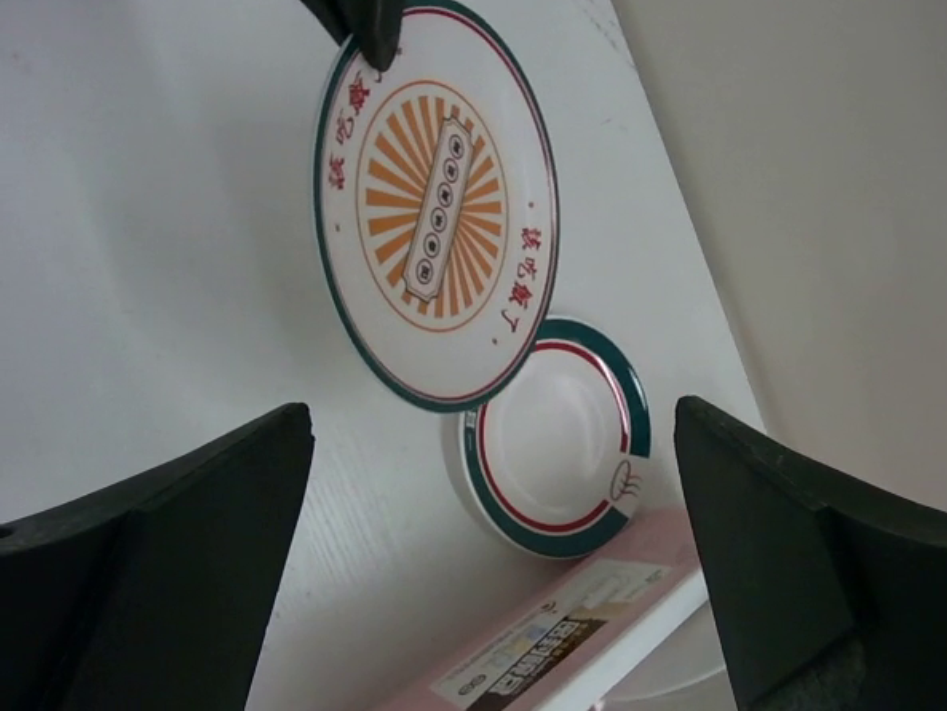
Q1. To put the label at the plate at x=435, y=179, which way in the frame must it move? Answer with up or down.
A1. up

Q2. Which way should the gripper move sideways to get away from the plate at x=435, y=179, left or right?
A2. right

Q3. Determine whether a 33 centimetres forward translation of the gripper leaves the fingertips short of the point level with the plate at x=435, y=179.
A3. No

